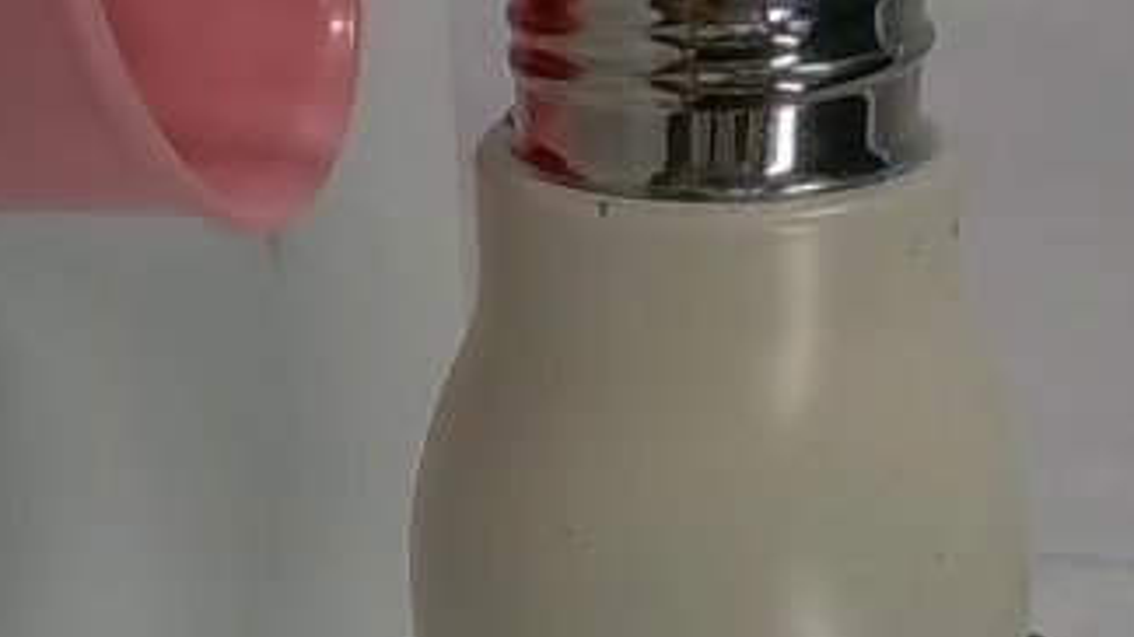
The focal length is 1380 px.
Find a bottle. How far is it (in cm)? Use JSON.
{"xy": [715, 533], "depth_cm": 12.9}
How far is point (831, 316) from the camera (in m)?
0.128
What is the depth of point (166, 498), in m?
0.279
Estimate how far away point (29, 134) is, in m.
0.120
